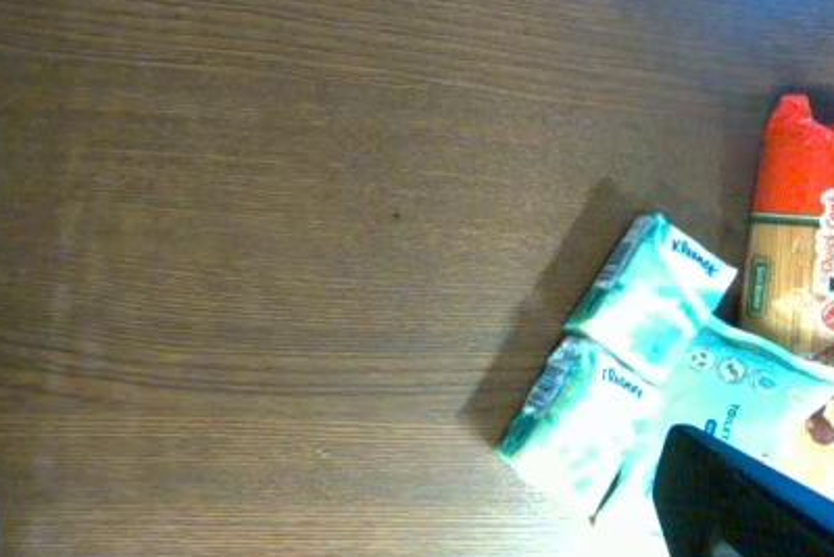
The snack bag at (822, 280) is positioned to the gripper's right.
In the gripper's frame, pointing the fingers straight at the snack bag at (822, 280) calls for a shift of 26.8 cm right and 11.3 cm down.
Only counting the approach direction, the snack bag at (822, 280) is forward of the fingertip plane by 24.3 cm.
